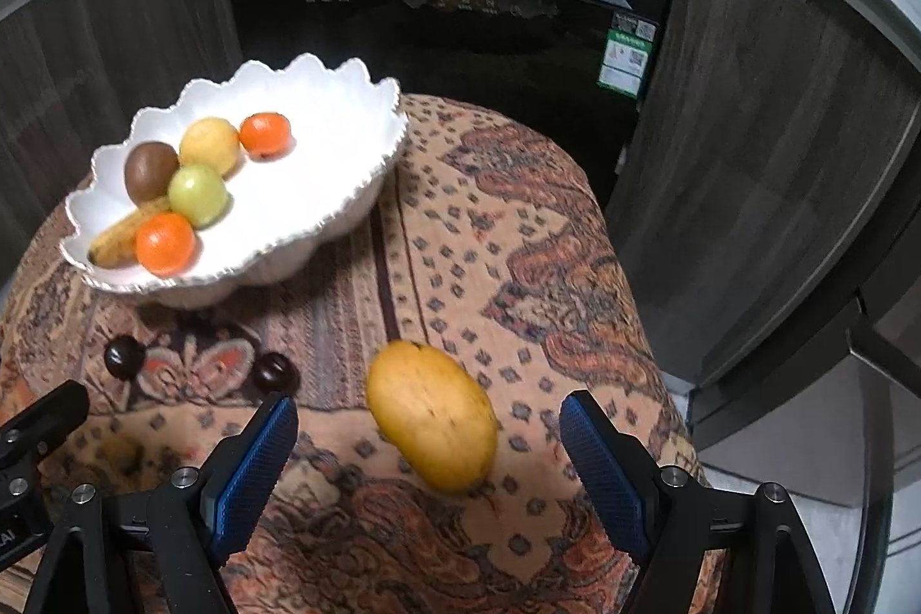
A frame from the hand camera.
[request] If the banana and the yellow fruit at (430,408) exchange spots in this image, where does the yellow fruit at (430,408) sit relative to the banana, right or left?
(1) right
(2) left
[reply] 2
[request] Which side of the yellow fruit at (430,408), left or right from the camera's view, can a gripper come in from sideways with no risk of bumping the banana?
(1) left
(2) right
[reply] 2
[request] Reading the picture as a north-up map, is the banana further north than the yellow fruit at (430,408)?
(1) no
(2) yes
[reply] 2
[request] Someone ordered these by distance from the lens, farthest first: the green apple, then the yellow fruit at (430,408). Is that correct or wrong?
(1) correct
(2) wrong
[reply] 1
